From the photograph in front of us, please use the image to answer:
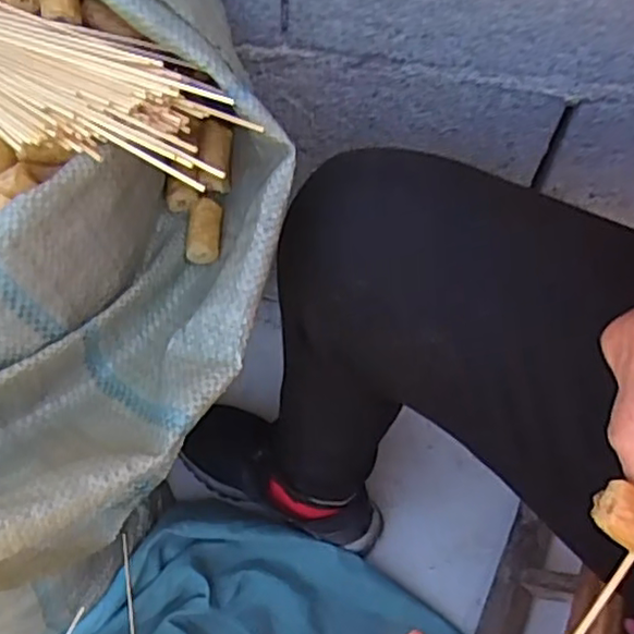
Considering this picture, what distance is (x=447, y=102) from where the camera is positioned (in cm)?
59.8

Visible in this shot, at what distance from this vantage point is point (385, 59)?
0.57 meters

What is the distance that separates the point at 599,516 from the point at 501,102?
400mm

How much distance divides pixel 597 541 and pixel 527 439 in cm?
6.9

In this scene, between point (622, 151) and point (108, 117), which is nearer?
point (108, 117)

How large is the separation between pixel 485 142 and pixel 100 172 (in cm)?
38.5

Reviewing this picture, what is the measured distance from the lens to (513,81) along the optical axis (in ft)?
1.87

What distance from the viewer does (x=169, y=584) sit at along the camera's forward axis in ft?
2.16

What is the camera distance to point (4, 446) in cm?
34.2

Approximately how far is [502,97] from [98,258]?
373 millimetres

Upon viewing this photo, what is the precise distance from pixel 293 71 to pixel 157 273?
26.9cm

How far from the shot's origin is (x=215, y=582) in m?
0.69

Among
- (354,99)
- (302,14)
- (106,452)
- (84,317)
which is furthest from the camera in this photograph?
(354,99)

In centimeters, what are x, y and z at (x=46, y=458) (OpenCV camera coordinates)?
(-13.1, 6.9, 31.9)

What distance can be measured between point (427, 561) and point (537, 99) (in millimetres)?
456

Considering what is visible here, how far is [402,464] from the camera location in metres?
0.79

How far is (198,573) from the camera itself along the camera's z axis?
66.6cm

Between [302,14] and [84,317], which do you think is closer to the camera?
[84,317]

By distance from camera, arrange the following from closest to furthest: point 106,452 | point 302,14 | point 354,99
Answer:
1. point 106,452
2. point 302,14
3. point 354,99

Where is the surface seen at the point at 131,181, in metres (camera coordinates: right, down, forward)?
(-0.099, -0.070, 0.364)

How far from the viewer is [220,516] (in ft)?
2.27

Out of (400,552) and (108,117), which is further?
(400,552)

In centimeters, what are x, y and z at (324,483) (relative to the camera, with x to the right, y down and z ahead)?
(0.5, 15.1, 61.6)
